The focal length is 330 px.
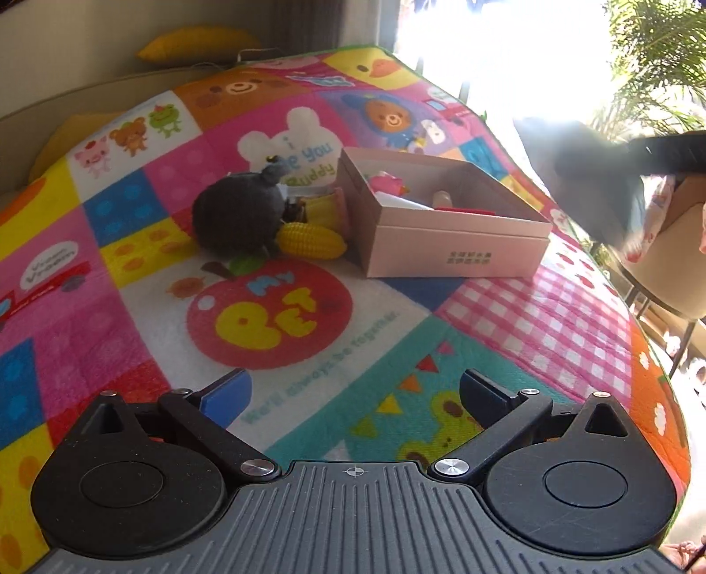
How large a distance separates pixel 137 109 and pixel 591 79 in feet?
6.52

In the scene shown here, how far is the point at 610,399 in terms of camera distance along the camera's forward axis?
76 millimetres

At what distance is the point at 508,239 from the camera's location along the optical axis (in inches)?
11.30

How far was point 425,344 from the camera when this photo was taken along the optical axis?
0.777ft

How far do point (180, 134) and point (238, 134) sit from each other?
84mm

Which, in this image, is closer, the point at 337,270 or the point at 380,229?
the point at 380,229

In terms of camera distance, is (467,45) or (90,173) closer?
(90,173)

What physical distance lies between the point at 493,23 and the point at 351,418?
2.86 meters

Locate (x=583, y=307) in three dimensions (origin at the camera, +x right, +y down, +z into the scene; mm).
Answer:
(254, 18, 301)

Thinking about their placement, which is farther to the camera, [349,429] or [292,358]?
[292,358]

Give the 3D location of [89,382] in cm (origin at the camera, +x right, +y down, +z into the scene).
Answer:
(-17.8, 6.1, 16.2)

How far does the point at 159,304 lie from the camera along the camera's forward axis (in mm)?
232

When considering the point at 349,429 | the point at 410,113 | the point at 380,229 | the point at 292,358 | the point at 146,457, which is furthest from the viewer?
the point at 410,113

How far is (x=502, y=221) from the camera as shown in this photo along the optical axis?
0.27 meters

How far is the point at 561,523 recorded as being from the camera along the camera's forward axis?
0.04 meters

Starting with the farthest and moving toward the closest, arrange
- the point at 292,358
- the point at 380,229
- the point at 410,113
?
the point at 410,113 → the point at 380,229 → the point at 292,358

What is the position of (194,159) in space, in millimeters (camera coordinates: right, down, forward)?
(-211, -175, 376)

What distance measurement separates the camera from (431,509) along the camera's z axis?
4.8 centimetres

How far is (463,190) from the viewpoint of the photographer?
459 millimetres

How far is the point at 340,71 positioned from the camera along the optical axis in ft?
2.03

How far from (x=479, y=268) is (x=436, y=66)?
3.14 metres

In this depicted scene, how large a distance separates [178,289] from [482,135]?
0.62 m

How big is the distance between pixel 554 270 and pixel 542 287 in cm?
6.0
